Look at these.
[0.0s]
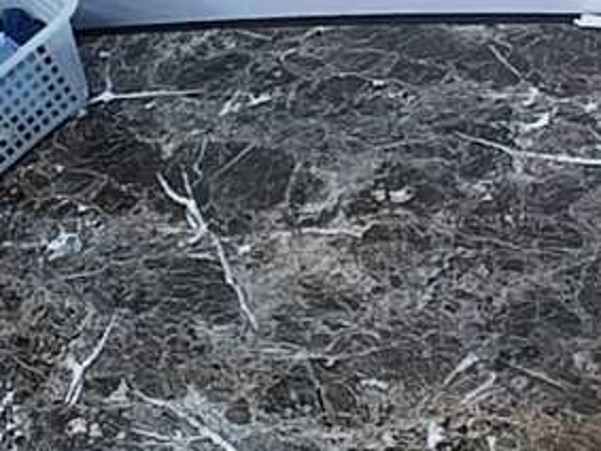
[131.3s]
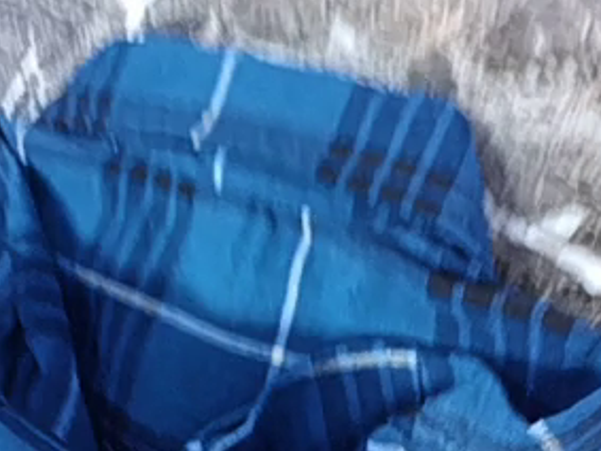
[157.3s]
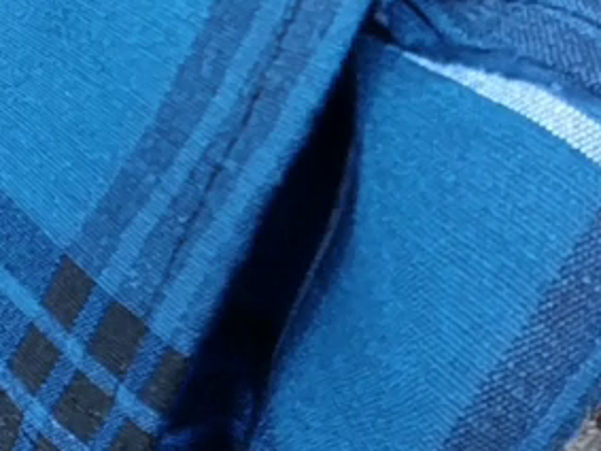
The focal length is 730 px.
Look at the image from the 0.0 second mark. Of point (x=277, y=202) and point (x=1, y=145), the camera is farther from point (x=1, y=145).
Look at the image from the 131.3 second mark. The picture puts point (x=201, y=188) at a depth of 222 millimetres.
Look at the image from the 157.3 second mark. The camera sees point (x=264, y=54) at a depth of 76 millimetres.
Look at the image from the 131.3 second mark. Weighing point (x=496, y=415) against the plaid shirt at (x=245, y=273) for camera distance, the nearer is point (x=496, y=415).
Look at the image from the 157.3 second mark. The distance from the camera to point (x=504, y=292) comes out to 66 millimetres.
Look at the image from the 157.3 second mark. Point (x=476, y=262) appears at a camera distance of 67 millimetres.
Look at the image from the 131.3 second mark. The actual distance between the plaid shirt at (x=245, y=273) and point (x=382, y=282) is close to 43 millimetres.
